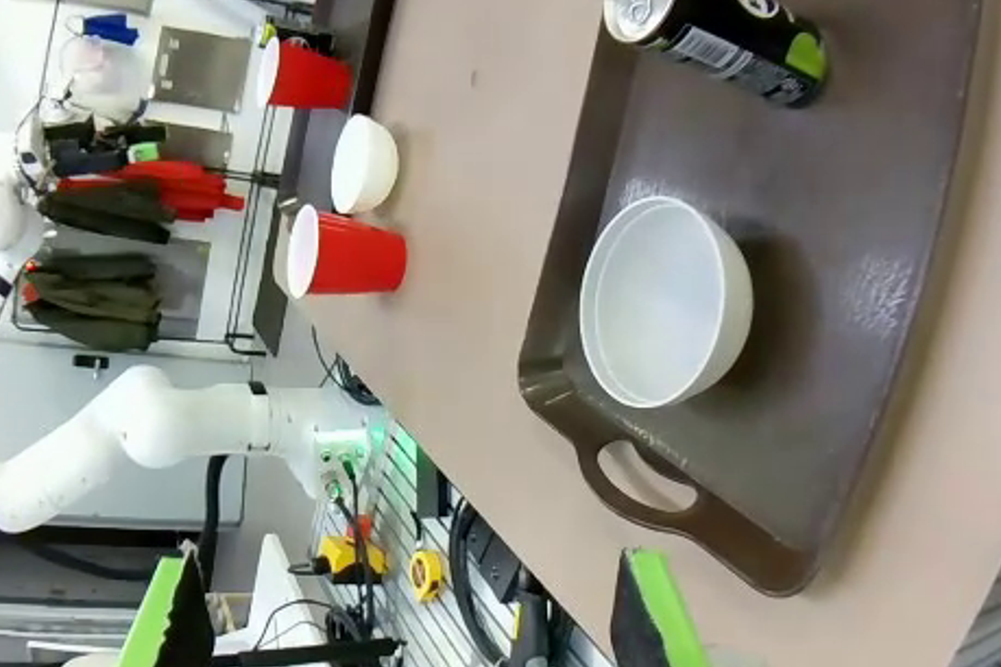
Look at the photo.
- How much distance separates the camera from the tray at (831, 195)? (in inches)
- Depth: 13.9 in.
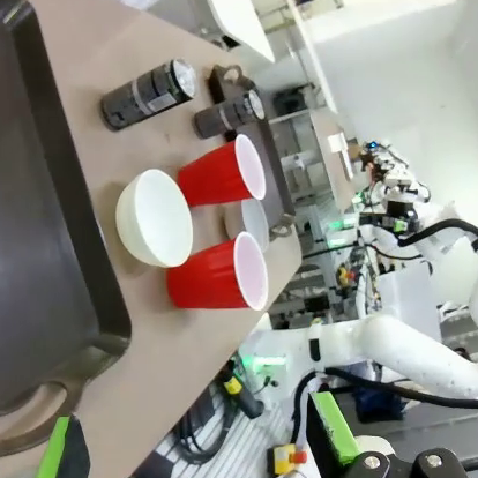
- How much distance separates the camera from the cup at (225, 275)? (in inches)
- Depth: 18.8 in.
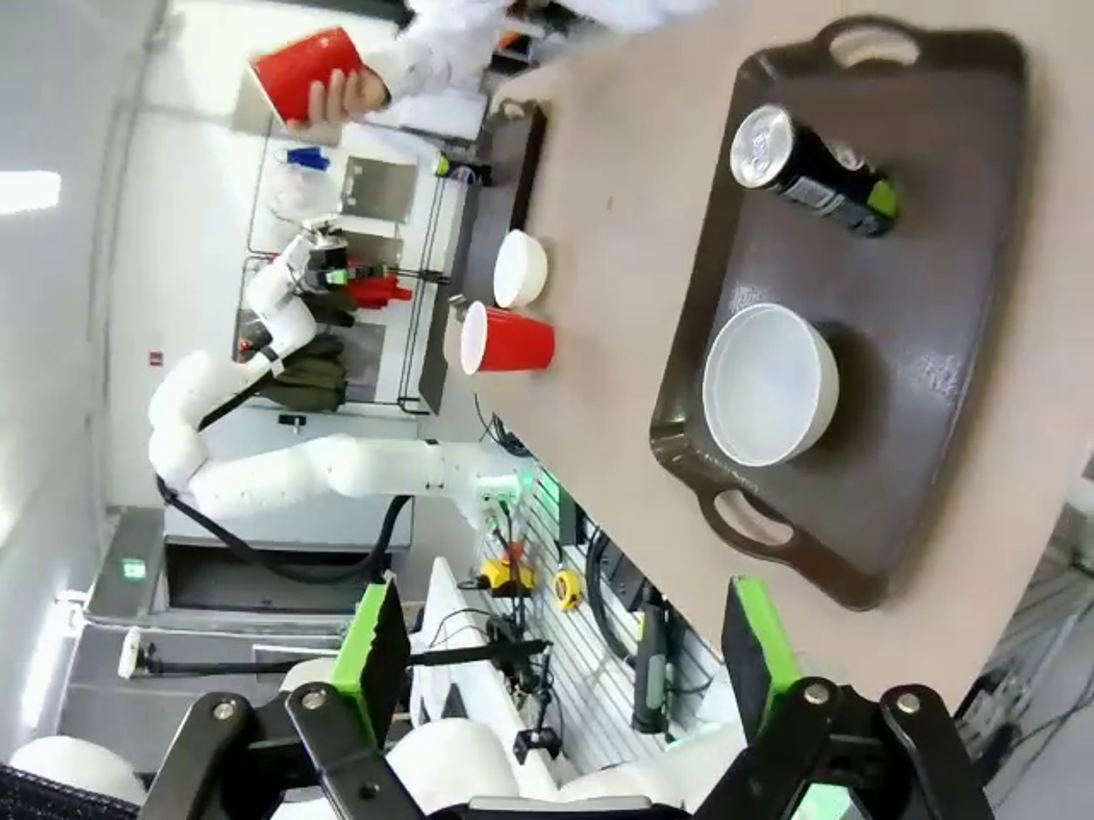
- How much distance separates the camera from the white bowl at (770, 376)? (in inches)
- Depth: 17.7 in.
